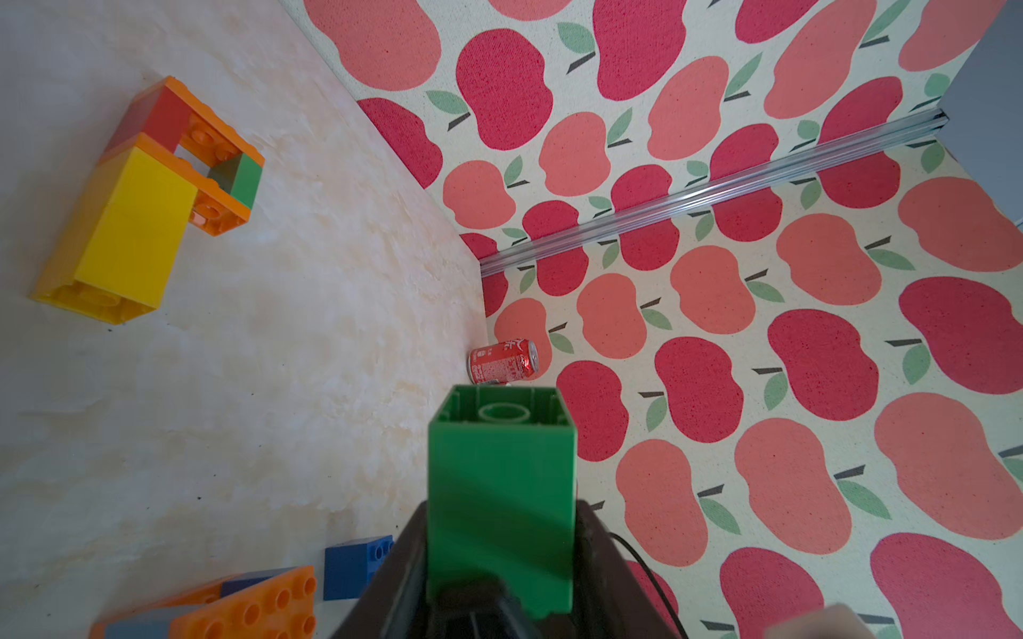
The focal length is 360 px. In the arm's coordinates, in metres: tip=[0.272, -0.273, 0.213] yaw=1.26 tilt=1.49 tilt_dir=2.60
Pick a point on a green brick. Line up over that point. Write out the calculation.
Green brick: pixel (502, 459)
Spot straight below the gripper: (17, 591)
Error right in the image ≈ -0.026 m (measured parallel to the ground, though from here the point appears right of the landing spot)
Error up in the image ≈ 0.000 m
Image right, in the arm's axes = (cos(yaw), sin(yaw)) = (cos(1.26), sin(1.26)) = (0.306, 0.952)
Image up, in the arm's axes = (-sin(yaw), cos(yaw)) = (-0.952, 0.306)
Move = error right × image right + error up × image up = -0.026 × (0.306, 0.952) + 0.000 × (-0.952, 0.306) = (-0.008, -0.025) m
New position = tip + move = (0.272, -0.273) + (-0.008, -0.025) = (0.264, -0.298) m
Length of the move = √((-0.008)² + (-0.025)²) = 0.026 m
Lined up to begin with (within 0.02 m)? 0.026 ≥ 0.02, so no
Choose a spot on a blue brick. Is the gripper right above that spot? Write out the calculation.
Blue brick: pixel (355, 566)
Spot straight below the gripper: (17, 591)
Error right in the image ≈ 0.152 m
Error up in the image ≈ 0.044 m
Image right, in the arm's axes = (cos(yaw), sin(yaw)) = (cos(1.26), sin(1.26)) = (0.306, 0.952)
Image up, in the arm's axes = (-sin(yaw), cos(yaw)) = (-0.952, 0.306)
Move = error right × image right + error up × image up = 0.152 × (0.306, 0.952) + 0.044 × (-0.952, 0.306) = (0.005, 0.158) m
New position = tip + move = (0.272, -0.273) + (0.005, 0.158) = (0.277, -0.115) m
Length of the move = √(0.005² + 0.158²) = 0.158 m
Lined up (within 0.02 m)? 0.158 ≥ 0.02, so no
